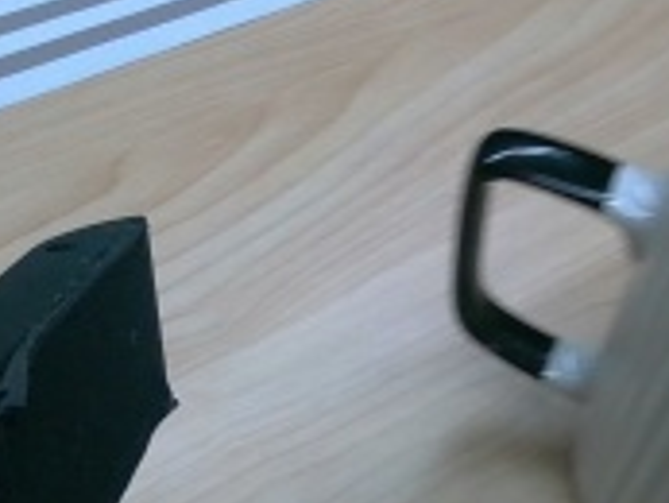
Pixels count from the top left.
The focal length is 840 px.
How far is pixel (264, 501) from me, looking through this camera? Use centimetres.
~19.8 centimetres

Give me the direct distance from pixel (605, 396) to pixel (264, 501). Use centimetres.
~8.3 centimetres

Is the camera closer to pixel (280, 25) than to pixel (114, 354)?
No

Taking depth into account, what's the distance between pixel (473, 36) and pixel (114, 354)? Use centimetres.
~25.5 centimetres

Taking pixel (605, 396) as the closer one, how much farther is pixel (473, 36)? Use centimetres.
~14.8 centimetres

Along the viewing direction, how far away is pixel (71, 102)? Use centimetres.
~29.1 centimetres

